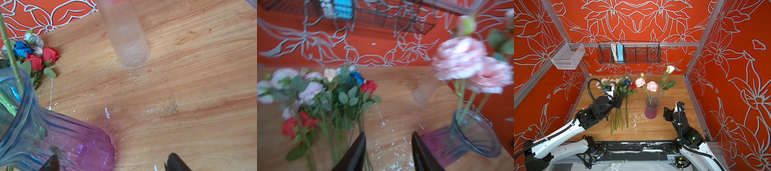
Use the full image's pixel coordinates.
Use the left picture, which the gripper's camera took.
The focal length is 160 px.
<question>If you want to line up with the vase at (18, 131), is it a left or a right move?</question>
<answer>left</answer>
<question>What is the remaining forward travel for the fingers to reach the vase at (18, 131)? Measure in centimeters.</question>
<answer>2.7 cm</answer>
